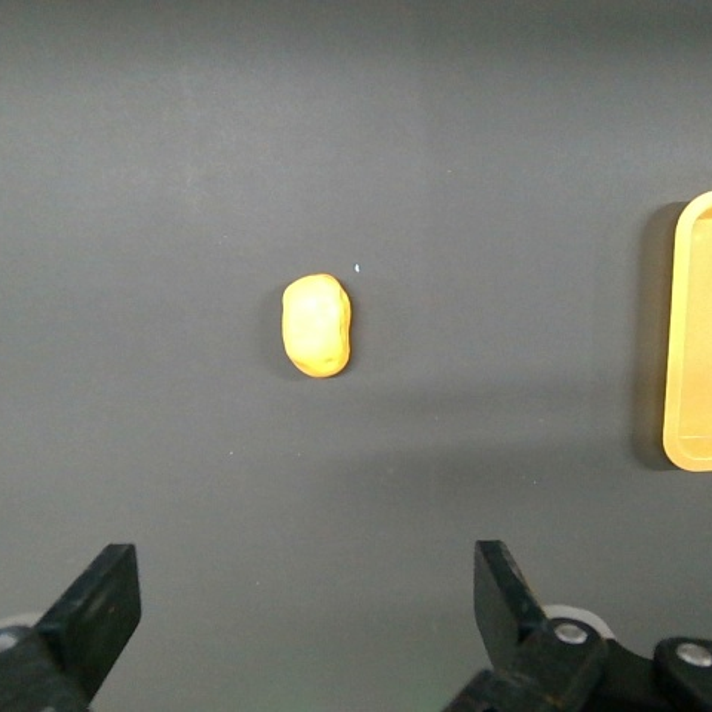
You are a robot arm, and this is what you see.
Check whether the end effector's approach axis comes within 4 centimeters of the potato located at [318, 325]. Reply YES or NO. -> NO.
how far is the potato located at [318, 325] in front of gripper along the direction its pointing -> Around 34.3 centimeters to go.
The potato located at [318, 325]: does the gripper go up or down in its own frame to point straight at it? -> Go up.
